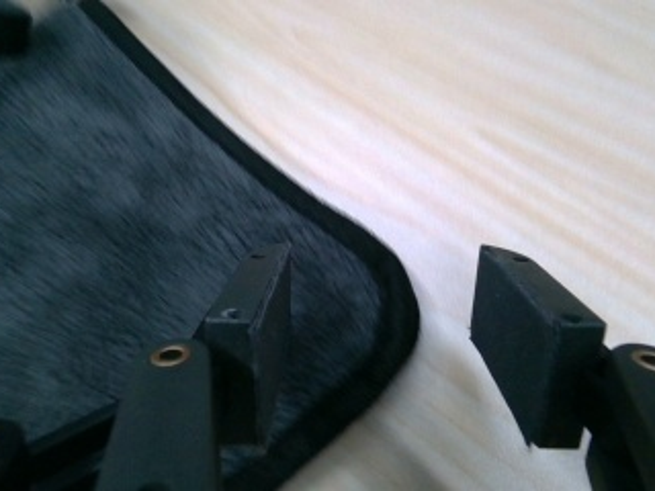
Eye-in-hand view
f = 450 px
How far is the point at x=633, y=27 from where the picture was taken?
18.7cm
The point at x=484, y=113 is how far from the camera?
16.5cm
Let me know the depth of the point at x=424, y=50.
18.8cm
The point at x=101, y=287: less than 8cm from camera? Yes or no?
no
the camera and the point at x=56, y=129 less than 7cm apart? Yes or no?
no
